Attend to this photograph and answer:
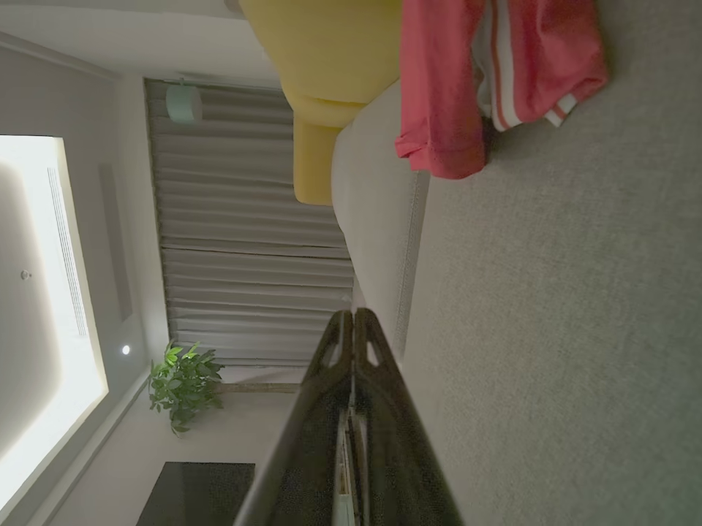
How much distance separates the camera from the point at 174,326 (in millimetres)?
3980

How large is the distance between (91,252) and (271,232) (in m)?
1.576

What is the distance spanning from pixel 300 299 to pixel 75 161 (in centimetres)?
230.4

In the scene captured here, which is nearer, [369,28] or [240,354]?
[369,28]

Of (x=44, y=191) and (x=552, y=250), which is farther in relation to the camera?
(x=44, y=191)

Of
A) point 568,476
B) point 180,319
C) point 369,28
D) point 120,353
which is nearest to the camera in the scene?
point 568,476

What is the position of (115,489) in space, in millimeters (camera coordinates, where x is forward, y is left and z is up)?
(2486, 1744, -1679)

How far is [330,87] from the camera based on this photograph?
1.181m

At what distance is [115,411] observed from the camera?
322.3 cm

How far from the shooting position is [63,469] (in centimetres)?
254.7

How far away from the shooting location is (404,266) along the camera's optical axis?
0.627m

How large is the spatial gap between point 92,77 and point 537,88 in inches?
146.88

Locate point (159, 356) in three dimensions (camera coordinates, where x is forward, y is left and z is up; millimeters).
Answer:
(4007, 2184, -1069)

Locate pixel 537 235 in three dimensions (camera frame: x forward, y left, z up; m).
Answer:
(0.184, -0.095, 0.014)

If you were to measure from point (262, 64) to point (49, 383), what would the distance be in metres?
2.762

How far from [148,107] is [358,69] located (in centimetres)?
323.2

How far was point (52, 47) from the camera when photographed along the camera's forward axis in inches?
87.84

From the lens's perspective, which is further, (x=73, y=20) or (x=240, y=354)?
(x=240, y=354)

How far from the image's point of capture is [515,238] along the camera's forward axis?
0.201 metres

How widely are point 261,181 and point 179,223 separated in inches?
36.87

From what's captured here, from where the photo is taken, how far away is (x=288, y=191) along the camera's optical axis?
3662 mm

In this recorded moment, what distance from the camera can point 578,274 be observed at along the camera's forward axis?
0.155 m

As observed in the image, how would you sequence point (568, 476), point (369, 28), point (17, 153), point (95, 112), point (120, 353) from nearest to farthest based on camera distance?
point (568, 476) → point (369, 28) → point (17, 153) → point (95, 112) → point (120, 353)
